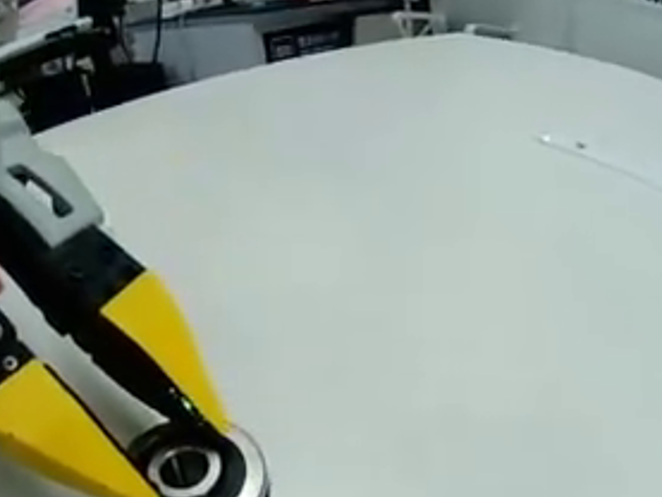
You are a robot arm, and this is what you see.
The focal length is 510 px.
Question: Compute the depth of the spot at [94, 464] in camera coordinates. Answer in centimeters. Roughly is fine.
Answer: Roughly 10 cm from the viewpoint.

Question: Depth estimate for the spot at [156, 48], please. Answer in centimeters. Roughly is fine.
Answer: 235 cm or so.

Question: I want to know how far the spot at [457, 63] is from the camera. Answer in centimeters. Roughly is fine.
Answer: I'd estimate 68 cm.

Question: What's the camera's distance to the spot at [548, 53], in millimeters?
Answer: It's 835 mm away.

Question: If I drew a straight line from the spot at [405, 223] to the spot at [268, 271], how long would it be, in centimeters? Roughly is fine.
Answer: Roughly 8 cm in a straight line.

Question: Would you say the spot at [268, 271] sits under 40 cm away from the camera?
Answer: yes

